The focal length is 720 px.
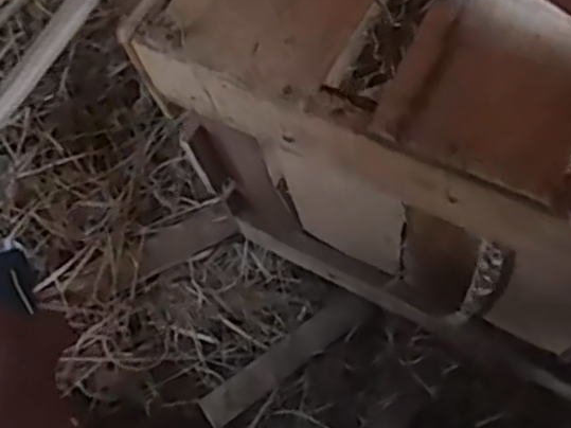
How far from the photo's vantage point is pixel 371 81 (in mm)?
343

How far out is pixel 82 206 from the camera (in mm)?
785

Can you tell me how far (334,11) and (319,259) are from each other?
0.304 m

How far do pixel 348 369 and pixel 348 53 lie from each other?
394 millimetres

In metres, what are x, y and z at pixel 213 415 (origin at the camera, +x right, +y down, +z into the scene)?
(-0.066, 0.189, 0.700)

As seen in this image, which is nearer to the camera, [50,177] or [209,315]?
[209,315]

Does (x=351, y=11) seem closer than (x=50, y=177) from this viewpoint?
Yes

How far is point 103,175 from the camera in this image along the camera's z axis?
810 millimetres

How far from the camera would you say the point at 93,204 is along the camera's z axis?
2.571 feet

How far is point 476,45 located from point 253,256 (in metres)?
0.434

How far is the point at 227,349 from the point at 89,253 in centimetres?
17.9

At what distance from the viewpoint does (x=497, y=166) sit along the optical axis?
315 mm

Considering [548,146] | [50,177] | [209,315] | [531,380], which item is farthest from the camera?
[50,177]

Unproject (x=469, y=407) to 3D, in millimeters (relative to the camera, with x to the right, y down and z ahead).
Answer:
(157, 165, 610)

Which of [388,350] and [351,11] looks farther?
[388,350]

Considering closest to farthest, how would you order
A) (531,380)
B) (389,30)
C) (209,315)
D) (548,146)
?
1. (548,146)
2. (389,30)
3. (531,380)
4. (209,315)

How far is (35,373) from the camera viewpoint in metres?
0.540

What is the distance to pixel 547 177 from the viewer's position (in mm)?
309

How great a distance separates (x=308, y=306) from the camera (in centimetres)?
71.7

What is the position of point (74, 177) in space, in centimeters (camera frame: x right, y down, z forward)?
(-22.9, -4.1, 81.4)

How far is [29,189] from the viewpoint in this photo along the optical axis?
31.97 inches

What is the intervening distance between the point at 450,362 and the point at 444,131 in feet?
1.115

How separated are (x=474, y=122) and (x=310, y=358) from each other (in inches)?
16.10
